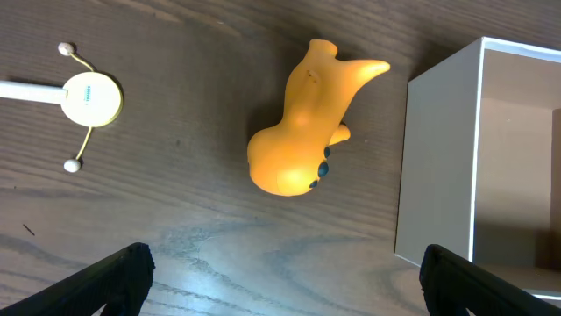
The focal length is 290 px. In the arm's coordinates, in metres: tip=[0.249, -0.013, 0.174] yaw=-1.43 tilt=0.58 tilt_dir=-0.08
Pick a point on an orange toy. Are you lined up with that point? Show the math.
Orange toy: pixel (289, 152)
Where the gripper would land: (254, 213)
Offset right in the picture ≈ 0.024 m
Offset up in the picture ≈ 0.052 m
Picture right, in the arm's axes = (cos(yaw), sin(yaw)) = (cos(-1.43), sin(-1.43)) = (0.140, -0.990)
Picture up, in the arm's axes = (-sin(yaw), cos(yaw)) = (0.990, 0.140)
Move = offset right * picture right + offset up * picture up = 0.024 * (0.140, -0.990) + 0.052 * (0.990, 0.140) = (0.055, -0.016) m
Goal = tip + move = (0.249, -0.013) + (0.055, -0.016) = (0.304, -0.029) m
Length of the move = sqrt(0.055^2 + (-0.016)^2) = 0.057 m
Lined up (within 0.02 m)? 0.057 >= 0.02, so no
